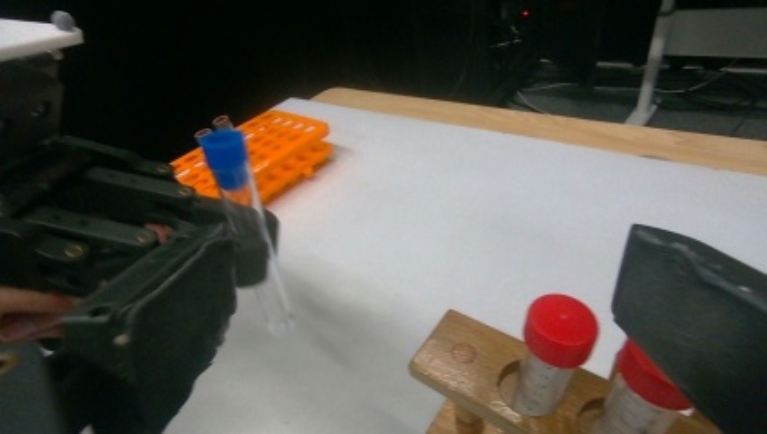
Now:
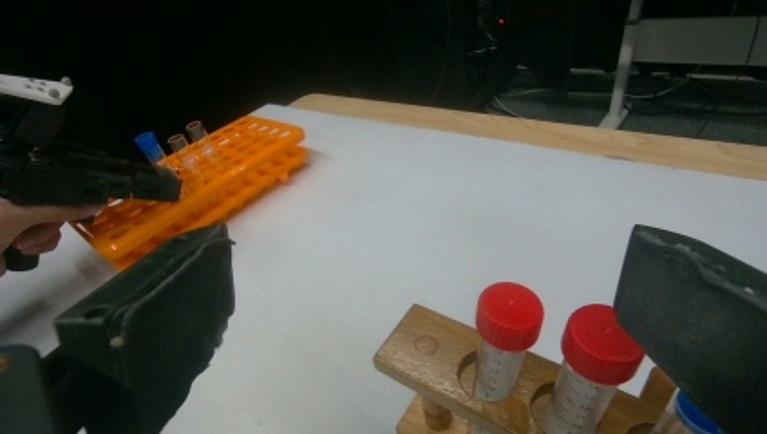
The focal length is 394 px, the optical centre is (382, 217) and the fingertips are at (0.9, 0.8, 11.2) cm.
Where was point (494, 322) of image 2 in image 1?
[546, 337]
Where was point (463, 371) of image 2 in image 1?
[503, 381]
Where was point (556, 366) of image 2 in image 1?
[605, 382]
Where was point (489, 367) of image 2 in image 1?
[534, 381]
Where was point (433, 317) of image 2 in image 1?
[469, 323]
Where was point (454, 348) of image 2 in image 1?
[493, 357]
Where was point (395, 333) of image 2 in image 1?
[430, 340]
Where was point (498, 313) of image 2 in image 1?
[549, 328]
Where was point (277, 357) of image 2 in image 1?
[301, 354]
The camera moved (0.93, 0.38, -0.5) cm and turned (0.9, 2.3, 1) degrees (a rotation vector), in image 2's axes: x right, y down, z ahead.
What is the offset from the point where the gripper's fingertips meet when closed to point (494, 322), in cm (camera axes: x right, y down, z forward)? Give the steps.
Match in image 1: (546, 337)
Lens distortion: small
Without the rotation = (546, 337) rotated by (-0.9, -2.3, -1) degrees = (531, 339)
Disparity in x = 531 - 494 = 37 px
Pixels from centre = 531 - 382 = 149 px
Depth = (focal length * move right - pixels from centre * move ahead) / disparity = (394 * 0.93 - 149 * (-0.5)) / 37 = (366.42 - (-74.5)) / 37 = 440.92 / 37 = 11.9 cm
Right of the camera = (x - centre x) * depth / focal length = (494 - 382) * 11.9 / 394 = 3.4 cm
Down from the camera = (y - centre y) * depth / focal length = (322 - 217) * 11.9 / 394 = 3.2 cm
Offset = (right, down, depth) - fingertips = (3.4, 3.2, 11.9) - (0.9, 0.8, 11.2) = (2.5, 2.4, 0.7) cm
Between the fingers? no
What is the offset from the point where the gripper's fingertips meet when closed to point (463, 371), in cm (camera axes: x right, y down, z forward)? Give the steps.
Match in image 1: (503, 381)
Lens distortion: small
Without the rotation = (503, 381) rotated by (-0.9, -2.3, -1) degrees = (489, 384)
Disparity in x = 489 - 463 = 26 px
Pixels from centre = 489 - 382 = 107 px
Depth = (focal length * move right - pixels from centre * move ahead) / disparity = (394 * 0.93 - 107 * (-0.5)) / 26 = (366.42 - (-53.5)) / 26 = 419.92 / 26 = 16.2 cm
Right of the camera = (x - centre x) * depth / focal length = (463 - 382) * 16.2 / 394 = 3.3 cm
Down from the camera = (y - centre y) * depth / focal length = (371 - 217) * 16.2 / 394 = 6.3 cm
Offset = (right, down, depth) - fingertips = (3.3, 6.3, 16.2) - (0.9, 0.8, 11.2) = (2.4, 5.5, 5.0) cm
Between the fingers? no
